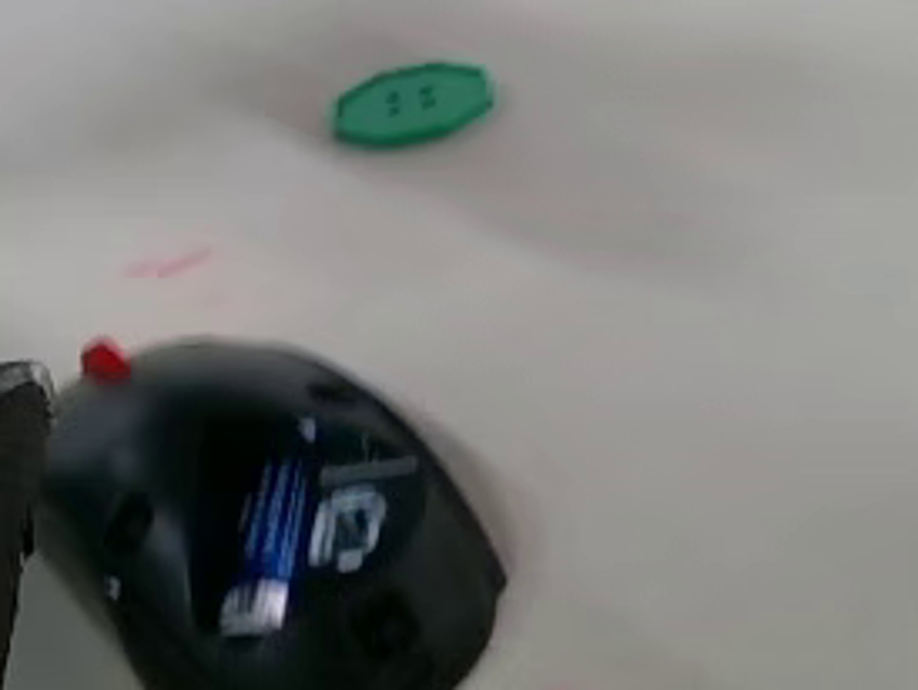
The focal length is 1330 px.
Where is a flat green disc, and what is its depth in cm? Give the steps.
Position in the image: (407, 108)
Edge pixels: (328, 119), (493, 92)
Apparent size = sqrt((493 - 328)**2 + (119 - 92)**2) = 167 px
Actual size ~ 4.8 cm
Depth = focal length * actual size / apparent size = 1330 * 4.8 / 167 = 38.2 cm
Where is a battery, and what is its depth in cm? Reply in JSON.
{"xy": [276, 520], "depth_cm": 20.5}
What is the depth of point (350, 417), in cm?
22.1
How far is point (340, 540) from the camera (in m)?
0.20
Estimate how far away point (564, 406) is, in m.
0.25
